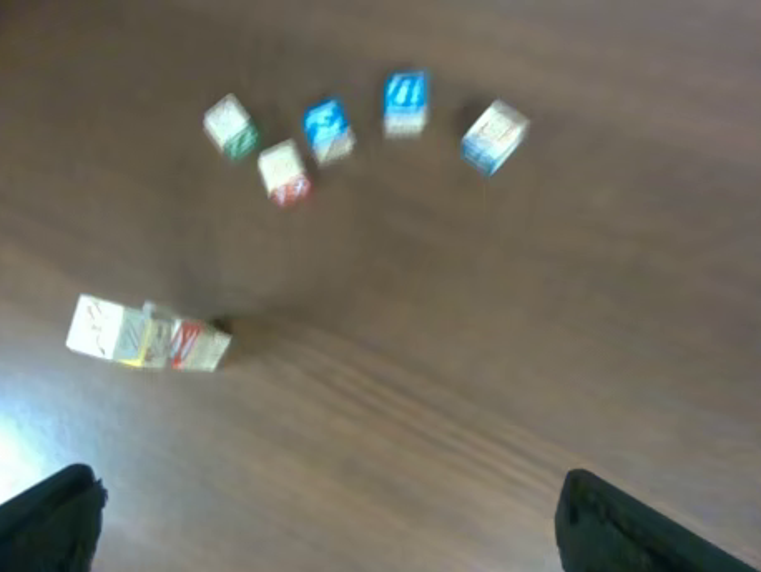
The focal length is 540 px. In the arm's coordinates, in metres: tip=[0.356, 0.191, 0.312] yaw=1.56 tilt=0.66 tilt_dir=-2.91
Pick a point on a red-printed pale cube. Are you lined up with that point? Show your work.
Red-printed pale cube: pixel (281, 165)
Where the gripper would land if it went straight down: (407, 432)
Offset right in the image ≈ -0.092 m
Offset up in the image ≈ 0.207 m
Image right, in the arm's axes = (cos(yaw), sin(yaw)) = (cos(1.56), sin(1.56)) = (0.011, 1.000)
Image up, in the arm's axes = (-sin(yaw), cos(yaw)) = (-1.000, 0.011)
Move = offset right · image right + offset up · image up = -0.092 · (0.011, 1.000) + 0.207 · (-1.000, 0.011) = (-0.208, -0.090) m
New position = tip + move = (0.356, 0.191) + (-0.208, -0.090) = (0.148, 0.101) m
Distance to move = √((-0.208)² + (-0.090)²) = 0.227 m
Lined up (within 0.02 m)? 0.227 ≥ 0.02, so no
